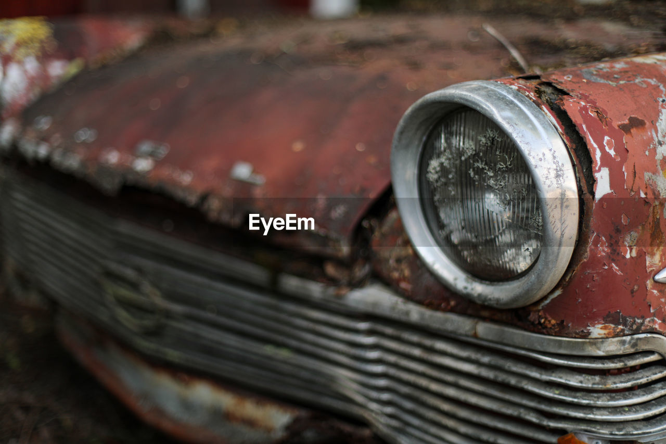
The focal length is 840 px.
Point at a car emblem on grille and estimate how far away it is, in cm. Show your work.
Location: (132, 298)
Opposite edges: (103, 263), (158, 329)
Apparent span = √((158 − 103)² + (329 − 263)²) = 86 px
Real span ≈ 12.1 cm
Depth = focal length × real span / apparent span = 840 × 12.1 / 86 = 118.2 cm
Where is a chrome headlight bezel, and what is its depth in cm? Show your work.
Location: (539, 164)
Opposite edges: (449, 87), (539, 299)
Apparent span = √((539 − 449)² + (299 − 87)²) = 230 px
Real span ≈ 21.6 cm
Depth = focal length × real span / apparent span = 840 × 21.6 / 230 = 78.9 cm
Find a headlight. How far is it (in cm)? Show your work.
Location: (487, 191)
Opposite edges: (445, 89), (528, 301)
Apparent span = √((528 − 445)² + (301 − 89)²) = 228 px
Real span ≈ 22.4 cm
Depth = focal length × real span / apparent span = 840 × 22.4 / 228 = 82.5 cm
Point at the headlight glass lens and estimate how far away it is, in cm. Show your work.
Location: (479, 197)
Opposite edges: (449, 113), (510, 279)
Apparent span = √((510 − 449)² + (279 − 113)²) = 177 px
Real span ≈ 17.6 cm
Depth = focal length × real span / apparent span = 840 × 17.6 / 177 = 83.5 cm
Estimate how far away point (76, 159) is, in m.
1.194
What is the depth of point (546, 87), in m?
0.813
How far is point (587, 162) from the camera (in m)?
0.780
